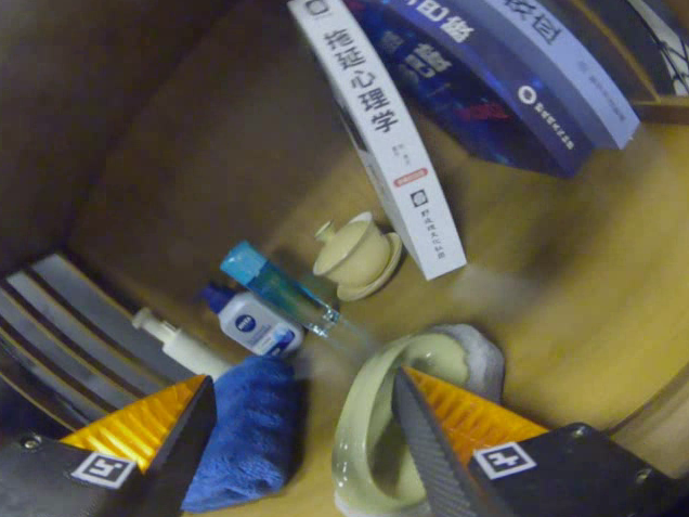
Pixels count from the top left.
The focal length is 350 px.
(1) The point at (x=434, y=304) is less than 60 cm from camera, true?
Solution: yes
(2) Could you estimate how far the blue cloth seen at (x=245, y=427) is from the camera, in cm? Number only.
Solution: 21
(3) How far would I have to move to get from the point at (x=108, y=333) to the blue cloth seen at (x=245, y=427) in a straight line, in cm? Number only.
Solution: 28
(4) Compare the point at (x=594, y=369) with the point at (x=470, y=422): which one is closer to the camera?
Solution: point at (x=470, y=422)
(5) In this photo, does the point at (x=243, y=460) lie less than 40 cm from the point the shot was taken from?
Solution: yes
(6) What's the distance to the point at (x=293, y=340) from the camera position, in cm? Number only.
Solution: 38
